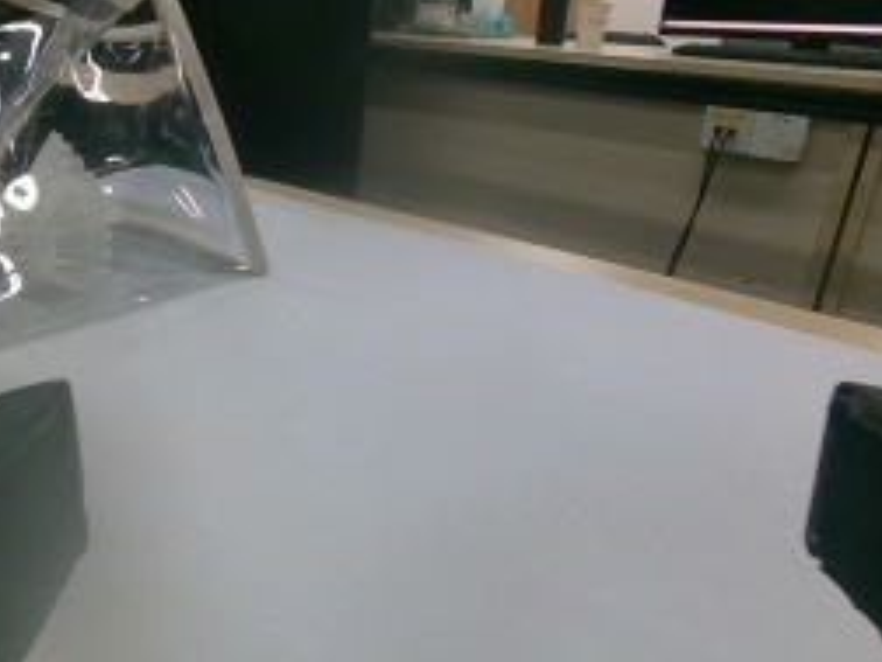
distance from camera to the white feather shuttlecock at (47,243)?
15 inches.
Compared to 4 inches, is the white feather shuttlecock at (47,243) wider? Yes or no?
No.
